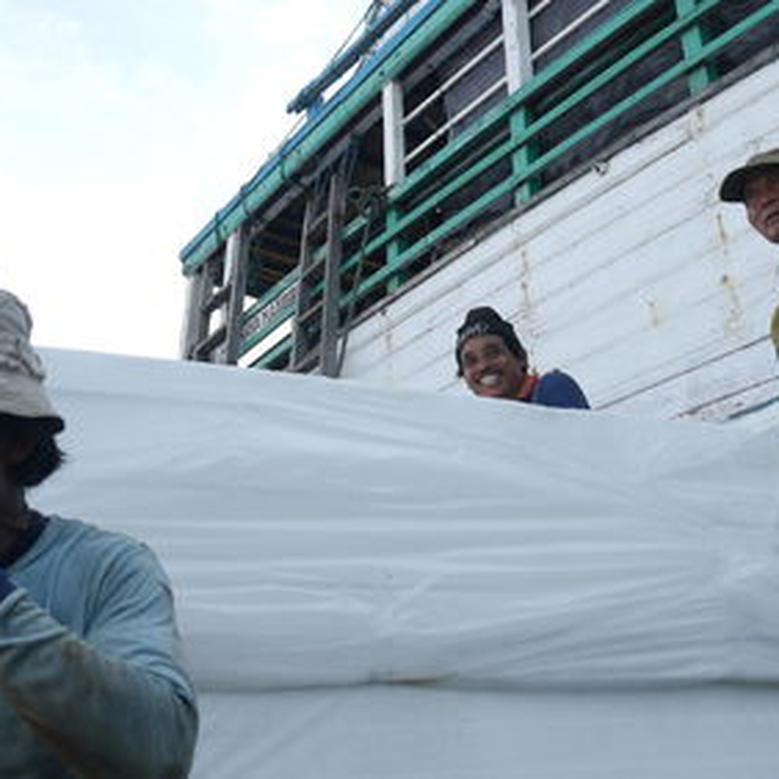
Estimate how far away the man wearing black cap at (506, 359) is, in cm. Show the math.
Endpoints: (473, 308), (588, 409)
Actual size ≈ 42.8 cm
Size in pixels = √((588 − 473)² + (409 − 308)²) = 153 px
Focal length ≈ 980 px
Distance = focal length × actual size / size in pixels = 980 × 42.8 / 153 = 274.1 cm
